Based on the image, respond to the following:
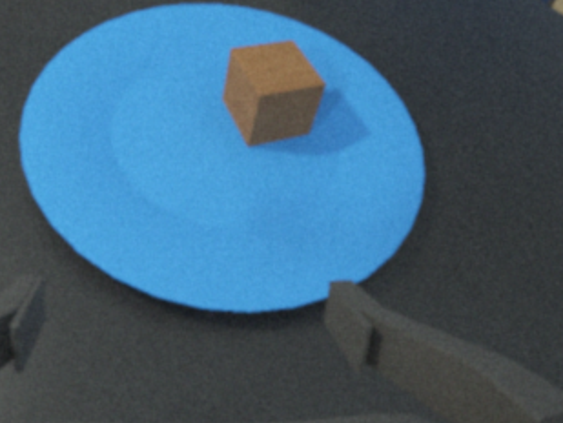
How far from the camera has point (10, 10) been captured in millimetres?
362

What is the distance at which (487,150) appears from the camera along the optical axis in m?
0.379

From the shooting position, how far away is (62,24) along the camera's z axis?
36.4 centimetres

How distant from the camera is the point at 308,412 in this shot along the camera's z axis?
0.792 ft

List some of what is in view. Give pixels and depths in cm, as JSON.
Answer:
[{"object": "plate", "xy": [192, 175], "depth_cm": 30.2}, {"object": "block", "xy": [272, 92], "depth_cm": 29.2}]

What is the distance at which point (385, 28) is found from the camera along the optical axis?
448 millimetres

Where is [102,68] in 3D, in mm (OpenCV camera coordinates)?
(-120, -96, 329)

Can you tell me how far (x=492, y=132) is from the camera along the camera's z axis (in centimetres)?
39.3

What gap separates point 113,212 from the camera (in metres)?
0.267

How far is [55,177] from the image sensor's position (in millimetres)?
267
